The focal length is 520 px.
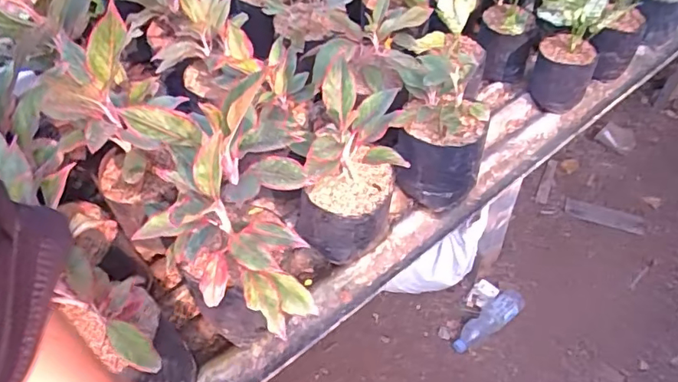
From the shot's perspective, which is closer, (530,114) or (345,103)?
(345,103)

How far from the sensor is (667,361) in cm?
127.0

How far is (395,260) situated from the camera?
94.2 cm

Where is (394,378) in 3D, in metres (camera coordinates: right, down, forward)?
(0.141, 0.479, 1.345)

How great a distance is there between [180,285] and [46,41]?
0.447 metres

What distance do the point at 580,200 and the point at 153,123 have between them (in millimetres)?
1325

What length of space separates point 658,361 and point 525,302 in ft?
1.077

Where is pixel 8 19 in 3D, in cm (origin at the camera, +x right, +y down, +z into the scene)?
(-50.3, -26.0, 79.7)

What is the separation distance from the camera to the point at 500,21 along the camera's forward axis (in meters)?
1.016

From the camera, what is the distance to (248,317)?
762 mm

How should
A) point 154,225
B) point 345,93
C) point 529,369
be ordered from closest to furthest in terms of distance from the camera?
point 154,225 < point 345,93 < point 529,369

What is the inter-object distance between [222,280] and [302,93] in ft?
1.218

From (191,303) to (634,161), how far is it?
4.551 ft

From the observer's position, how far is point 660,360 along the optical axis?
127.4 centimetres

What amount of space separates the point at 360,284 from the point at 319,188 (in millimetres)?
206

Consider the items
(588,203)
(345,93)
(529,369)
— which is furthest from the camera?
(588,203)

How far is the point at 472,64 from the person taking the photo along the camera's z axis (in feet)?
2.722

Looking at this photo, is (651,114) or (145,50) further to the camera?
(651,114)

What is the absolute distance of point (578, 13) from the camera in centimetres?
94.0

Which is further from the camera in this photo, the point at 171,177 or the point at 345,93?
the point at 345,93

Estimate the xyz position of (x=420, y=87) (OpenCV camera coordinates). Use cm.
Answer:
(13.3, -16.8, 84.8)

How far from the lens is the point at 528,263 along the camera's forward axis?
1495 millimetres

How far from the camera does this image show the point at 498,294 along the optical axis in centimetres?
139.6
